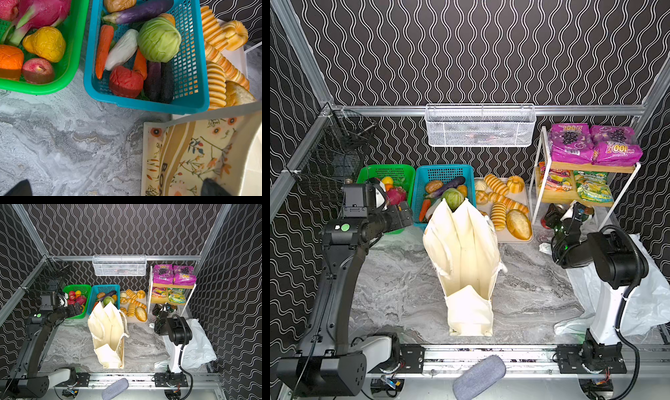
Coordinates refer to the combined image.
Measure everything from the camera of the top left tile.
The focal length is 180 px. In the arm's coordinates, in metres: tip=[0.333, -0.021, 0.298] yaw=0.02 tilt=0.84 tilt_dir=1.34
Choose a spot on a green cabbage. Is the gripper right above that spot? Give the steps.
Green cabbage: pixel (159, 39)
Where the gripper would land: (76, 166)
Offset right in the image ~ 0.146 m
Offset up in the image ~ 0.235 m
Image right, in the arm's axes = (cos(yaw), sin(yaw)) = (cos(0.02), sin(0.02)) = (1.000, 0.020)
Image up, in the arm's axes = (-sin(yaw), cos(yaw)) = (-0.020, 1.000)
Move = offset right * image right + offset up * image up = 0.146 * (1.000, 0.020) + 0.235 * (-0.020, 1.000) = (0.141, 0.238) m
Goal = tip + move = (0.333, -0.021) + (0.141, 0.238) = (0.474, 0.217) m
Distance to move = sqrt(0.141**2 + 0.238**2) = 0.277 m
Lined up (within 0.02 m)? 0.277 >= 0.02, so no
